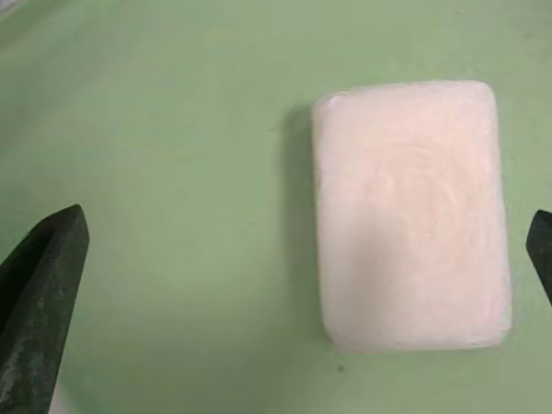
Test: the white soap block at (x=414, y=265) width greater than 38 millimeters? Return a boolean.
true
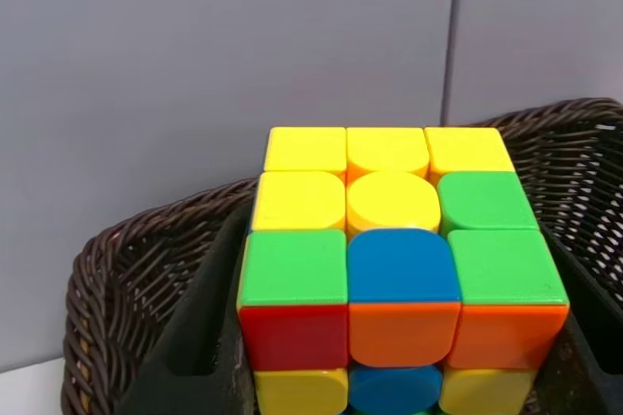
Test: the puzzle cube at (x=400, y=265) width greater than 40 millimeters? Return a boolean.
false
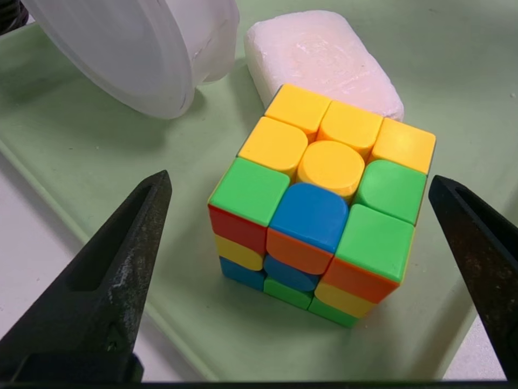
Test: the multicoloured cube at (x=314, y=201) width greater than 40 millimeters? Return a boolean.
true
